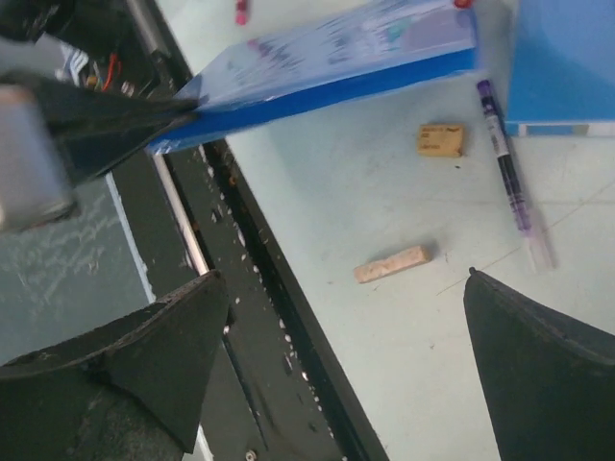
which one is more distant the black rail at (256,269) or the spot at pixel (125,19)
A. the black rail at (256,269)
B. the spot at pixel (125,19)
B
how much further is the spot at pixel (0,298) than the purple pen at (512,178) from the cam
A. 0.637 metres
B. 0.304 metres
B
How far is the spot at pixel (320,173) from where the picture was taken?
A. 0.134 metres
B. 0.217 metres
C. 0.351 metres
D. 0.567 metres
C
Which has the larger depth value, the spot at pixel (400,166) or the spot at pixel (158,369)?
A. the spot at pixel (158,369)
B. the spot at pixel (400,166)
B
